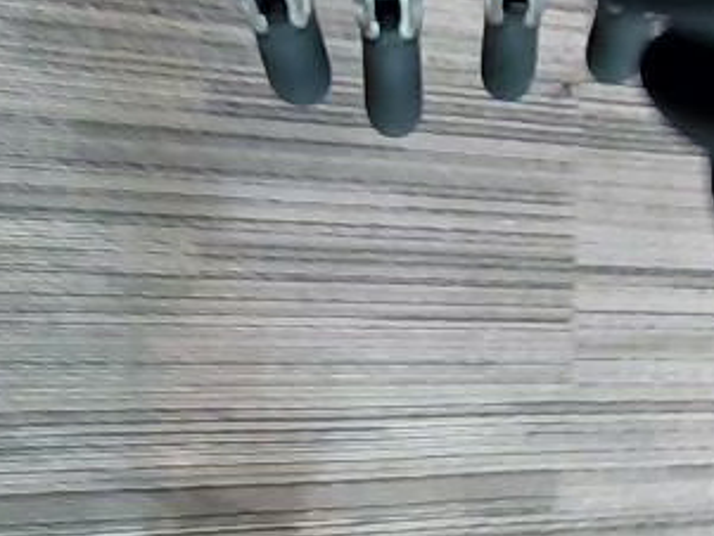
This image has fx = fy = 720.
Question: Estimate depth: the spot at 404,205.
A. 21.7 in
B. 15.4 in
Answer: A.

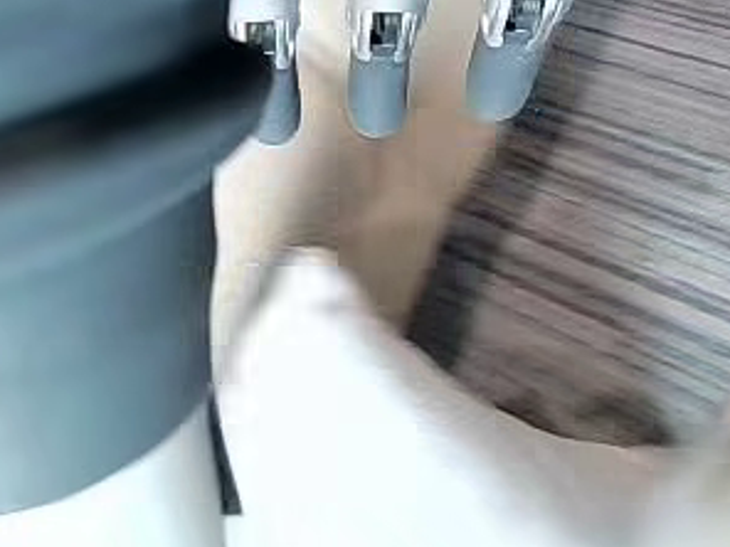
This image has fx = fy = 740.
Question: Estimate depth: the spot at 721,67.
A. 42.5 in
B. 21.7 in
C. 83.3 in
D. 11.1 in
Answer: B.

